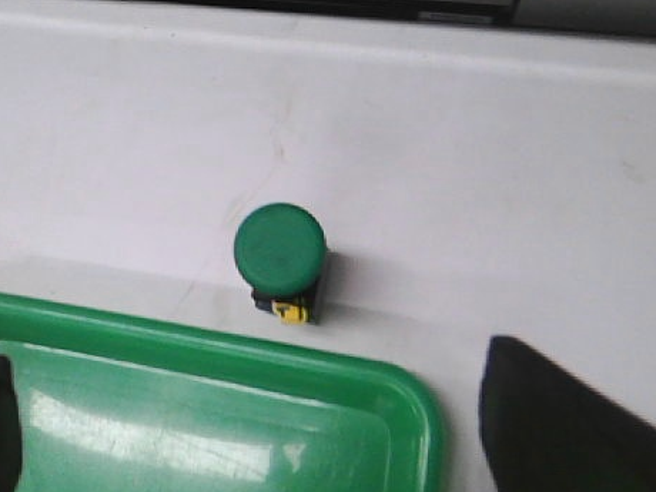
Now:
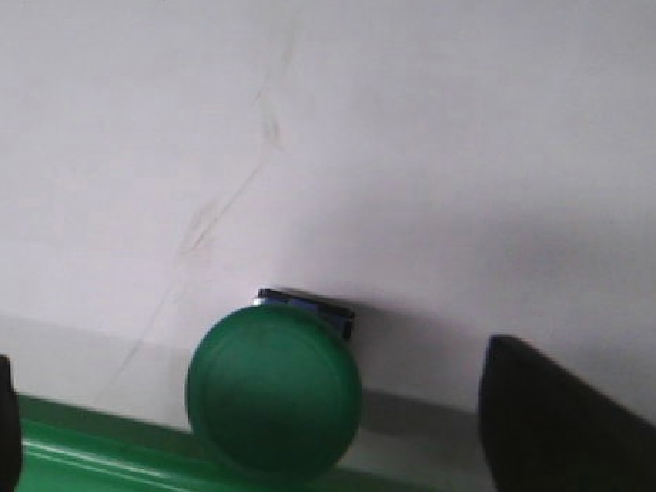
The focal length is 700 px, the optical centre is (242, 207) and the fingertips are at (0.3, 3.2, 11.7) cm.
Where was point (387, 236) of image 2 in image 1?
[352, 211]
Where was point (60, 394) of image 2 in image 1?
[142, 314]
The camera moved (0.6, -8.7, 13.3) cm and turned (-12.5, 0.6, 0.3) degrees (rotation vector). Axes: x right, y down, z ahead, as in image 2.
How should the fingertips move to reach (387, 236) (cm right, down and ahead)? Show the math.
In image 1: (352, 211)
Lens distortion: small
With the camera's turn undone = (352, 211) rotated by (12.5, -0.6, -0.3) degrees = (347, 56)
Parallax in y = 56 - 236 = -180 px
Pixels from centre = 56 - 207 = -151 px
Depth = (focal length * move down - pixels from centre * move ahead) / parallax = (700 * (-8.7) - (-151) * 13.3) / (-180) = (-6090 - (-2008.3)) / (-180) = -4081.7 / (-180) = 22.7 cm
Right of the camera = (x - centre x) * depth / focal length = (387 - 242) * 22.7 / 700 = 4.7 cm
Down from the camera = (y - centre y) * depth / focal length = (236 - 207) * 22.7 / 700 = 0.9 cm
From the fingertips = (right, down, depth) - fingertips = (4.7, 0.9, 22.7) - (0.3, 3.2, 11.7) = (4.4, -2.3, 11.0) cm
Would closing now pinch that exact spot? no
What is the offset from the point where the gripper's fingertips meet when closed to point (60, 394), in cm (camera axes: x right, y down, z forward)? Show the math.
In image 1: (142, 314)
Lens distortion: small
With the camera's turn undone = (142, 314) rotated by (12.5, -0.6, -0.3) degrees = (136, 161)
Parallax in y = 161 - 394 = -233 px
Pixels from centre = 161 - 207 = -46 px
Depth = (focal length * move down - pixels from centre * move ahead) / parallax = (700 * (-8.7) - (-46) * 13.3) / (-233) = (-6090 - (-611.8)) / (-233) = -5478.2 / (-233) = 23.5 cm
Right of the camera = (x - centre x) * depth / focal length = (60 - 242) * 23.5 / 700 = -6.1 cm
Down from the camera = (y - centre y) * depth / focal length = (394 - 207) * 23.5 / 700 = 6.3 cm
From the fingertips = (right, down, depth) - fingertips = (-6.1, 6.3, 23.5) - (0.3, 3.2, 11.7) = (-6.4, 3.1, 11.8) cm
Would closing now pinch that exact spot? no
